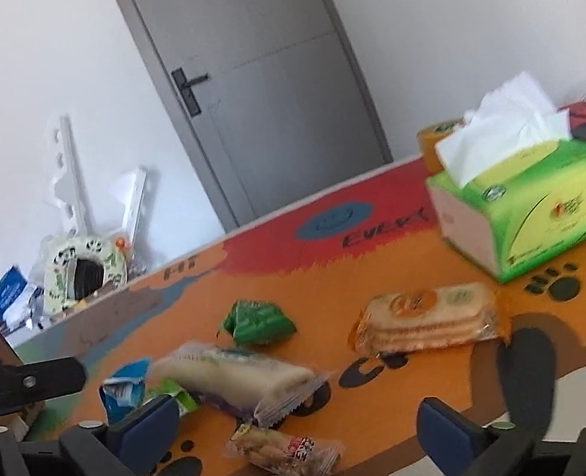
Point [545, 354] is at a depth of 0.209 m.
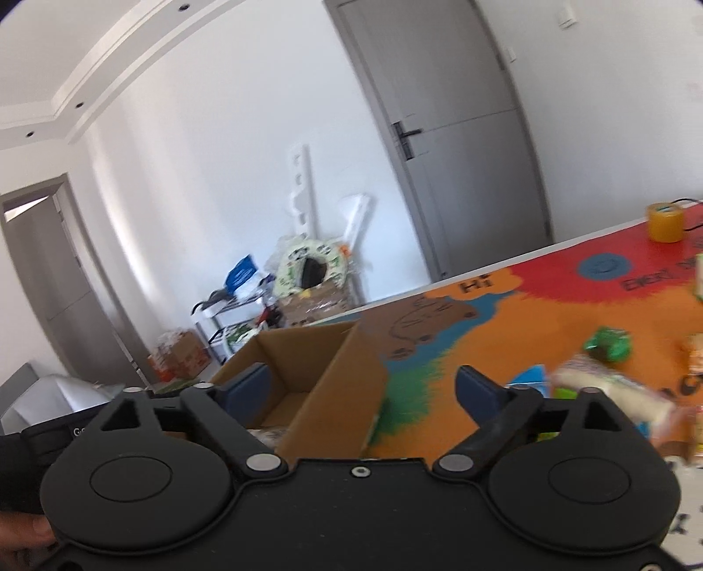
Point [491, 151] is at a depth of 1.711 m.
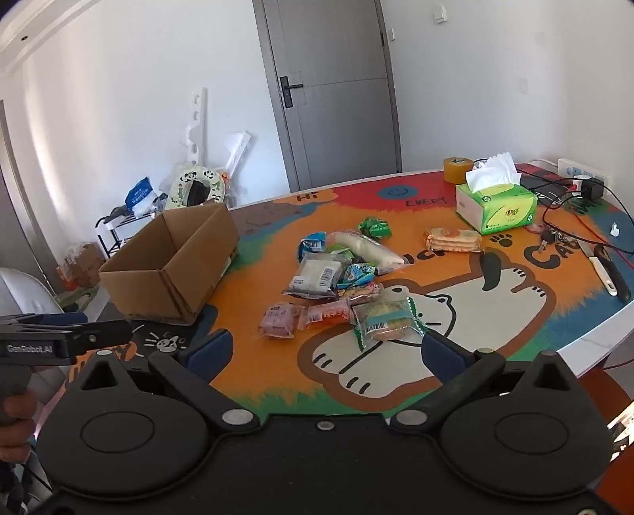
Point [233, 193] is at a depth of 2.071 m.
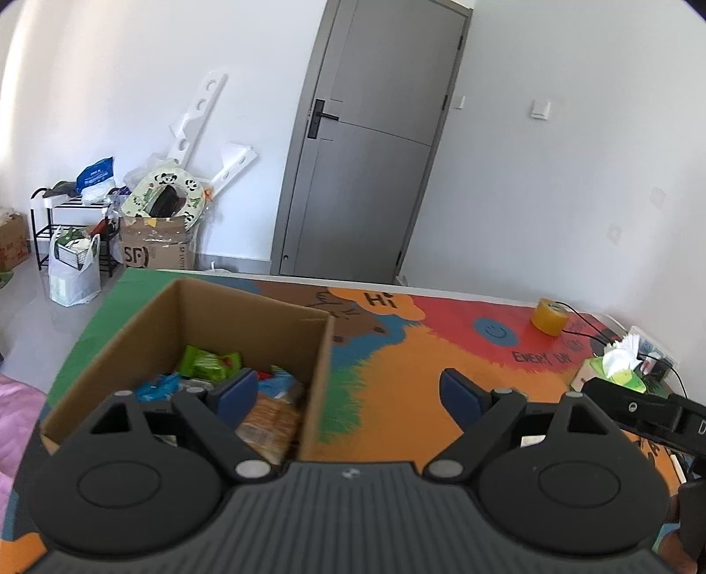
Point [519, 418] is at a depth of 0.082 m.
